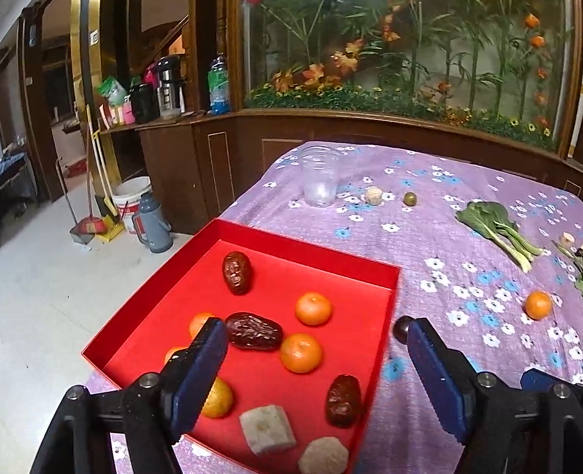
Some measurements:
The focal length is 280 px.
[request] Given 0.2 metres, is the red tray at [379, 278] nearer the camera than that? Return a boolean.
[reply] False
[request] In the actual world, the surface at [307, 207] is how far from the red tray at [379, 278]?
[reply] 20.4 centimetres.
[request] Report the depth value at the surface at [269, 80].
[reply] 135.4 centimetres.
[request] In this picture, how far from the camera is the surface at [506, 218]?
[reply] 39.0 centimetres.
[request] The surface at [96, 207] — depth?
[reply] 198.7 centimetres.
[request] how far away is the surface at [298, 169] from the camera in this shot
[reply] 59.2 centimetres.
